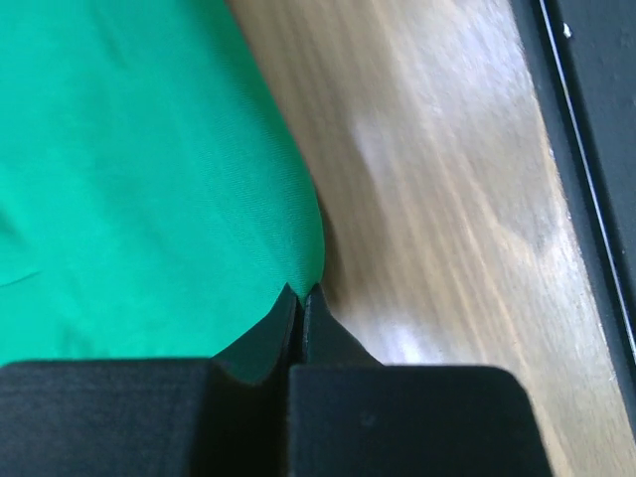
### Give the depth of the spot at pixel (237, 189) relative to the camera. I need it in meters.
0.184m

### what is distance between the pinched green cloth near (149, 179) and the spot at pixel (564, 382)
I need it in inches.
8.8in

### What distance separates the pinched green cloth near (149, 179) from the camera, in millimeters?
207mm

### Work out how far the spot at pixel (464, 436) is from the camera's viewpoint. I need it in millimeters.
30mm

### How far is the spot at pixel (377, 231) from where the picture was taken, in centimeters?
18.5cm

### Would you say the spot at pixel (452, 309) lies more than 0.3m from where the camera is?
No

